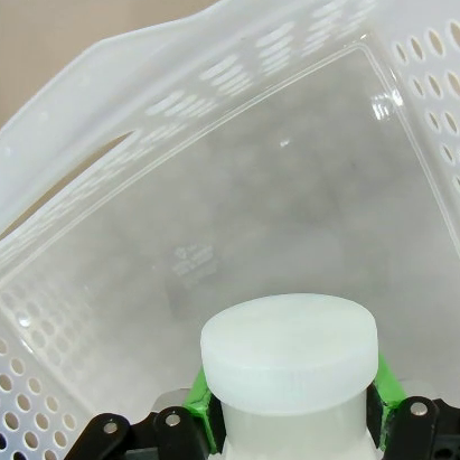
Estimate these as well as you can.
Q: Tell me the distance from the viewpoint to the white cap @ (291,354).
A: 11.7 centimetres.
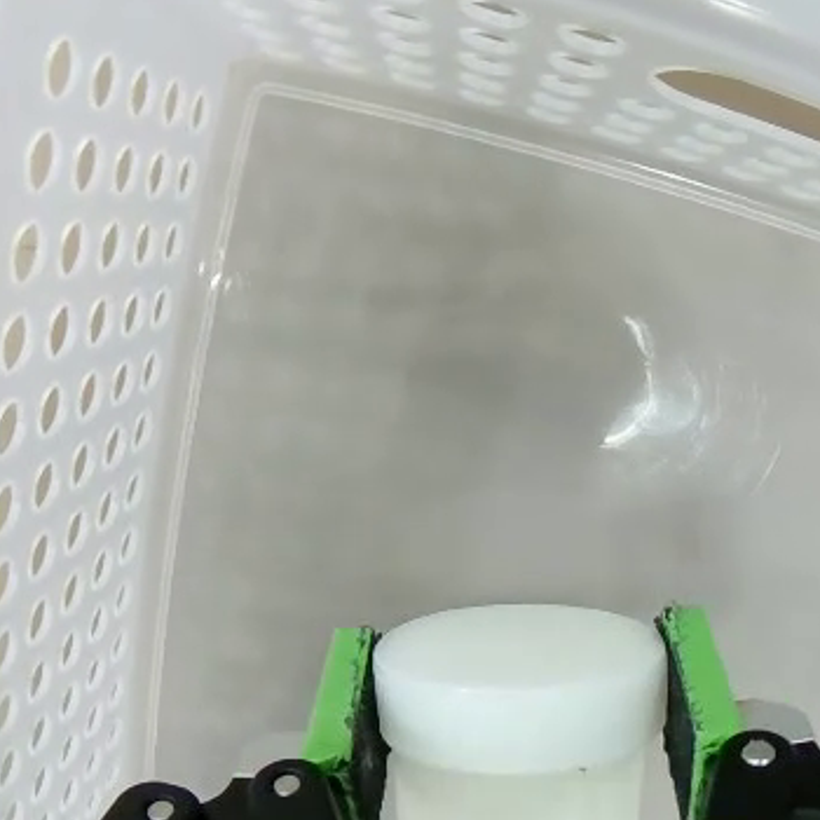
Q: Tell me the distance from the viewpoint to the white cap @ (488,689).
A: 13.0 centimetres.
